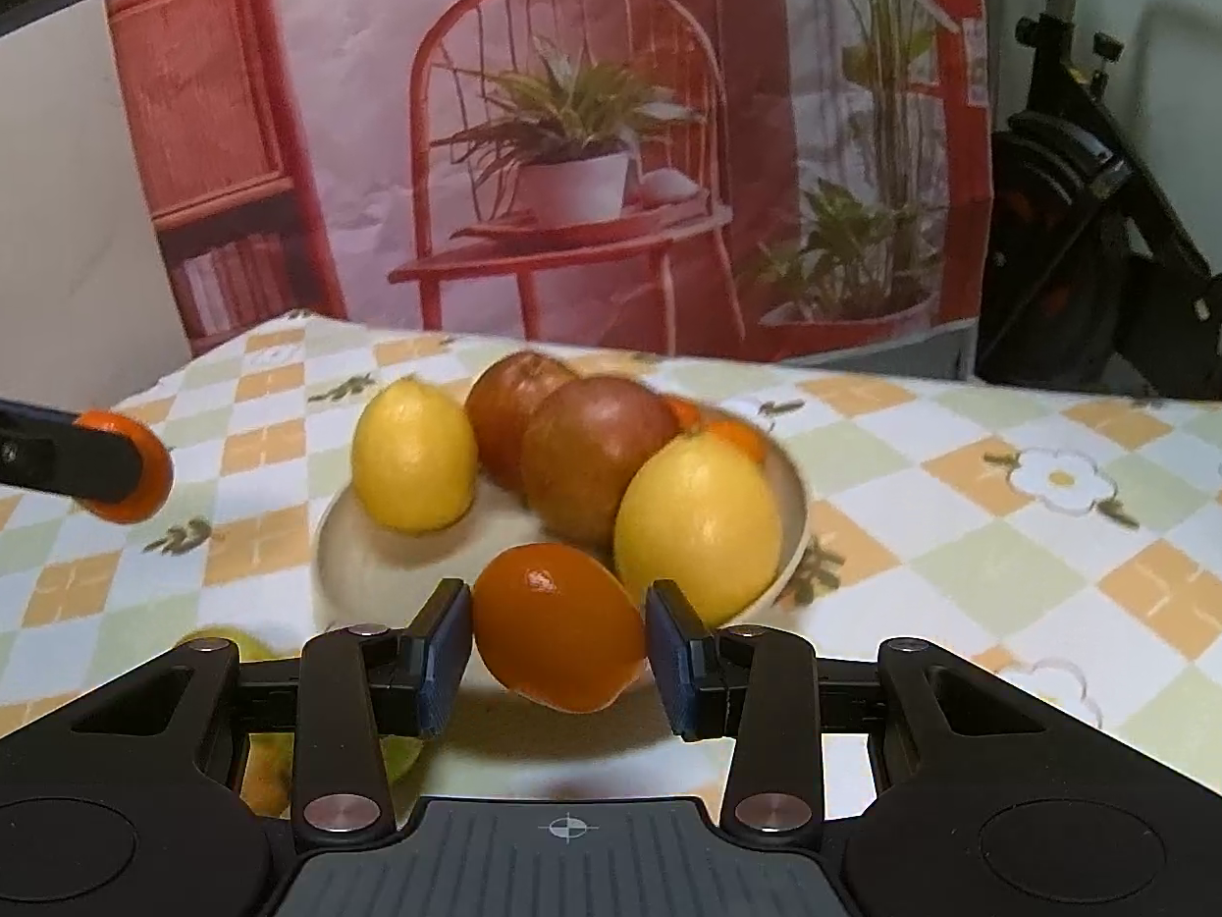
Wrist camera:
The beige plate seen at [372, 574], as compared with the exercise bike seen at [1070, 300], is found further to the left in the image.
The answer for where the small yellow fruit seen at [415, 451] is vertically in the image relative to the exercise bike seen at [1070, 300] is down.
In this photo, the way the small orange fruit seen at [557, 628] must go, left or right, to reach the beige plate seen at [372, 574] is left.
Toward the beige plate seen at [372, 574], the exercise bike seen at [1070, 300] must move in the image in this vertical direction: down.
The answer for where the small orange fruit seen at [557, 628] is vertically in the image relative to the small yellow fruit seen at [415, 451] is down.
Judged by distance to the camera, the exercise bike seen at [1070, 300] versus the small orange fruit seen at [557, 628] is farther.
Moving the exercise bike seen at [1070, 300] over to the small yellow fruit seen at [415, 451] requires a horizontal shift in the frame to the left.
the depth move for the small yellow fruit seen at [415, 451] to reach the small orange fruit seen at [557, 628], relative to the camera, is closer
